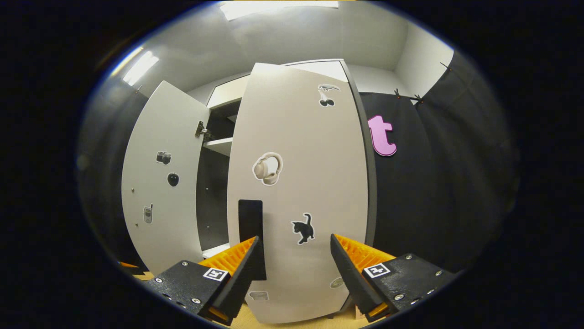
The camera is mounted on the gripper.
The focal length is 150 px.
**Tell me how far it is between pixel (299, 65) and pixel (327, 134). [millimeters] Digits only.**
341

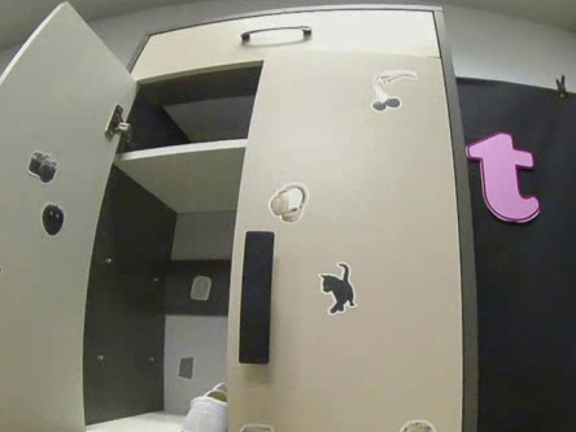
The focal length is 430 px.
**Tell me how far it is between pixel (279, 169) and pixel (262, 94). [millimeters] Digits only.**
146

